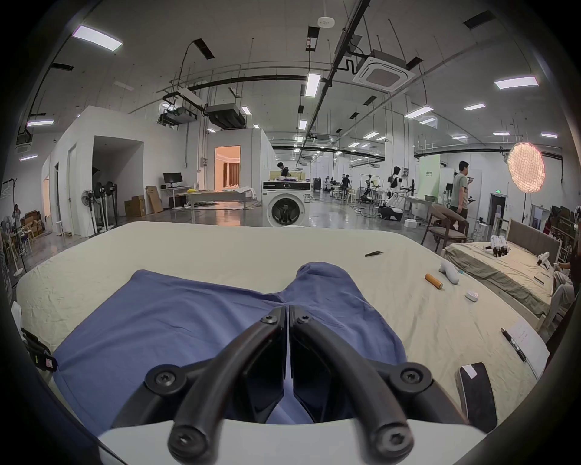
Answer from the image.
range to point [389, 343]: 9 inches
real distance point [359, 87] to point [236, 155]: 240 inches
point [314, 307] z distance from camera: 13 inches
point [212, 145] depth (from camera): 242 inches
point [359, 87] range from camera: 203 inches
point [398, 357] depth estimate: 7 inches
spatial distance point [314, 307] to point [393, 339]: 7 inches
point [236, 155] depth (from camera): 260 inches
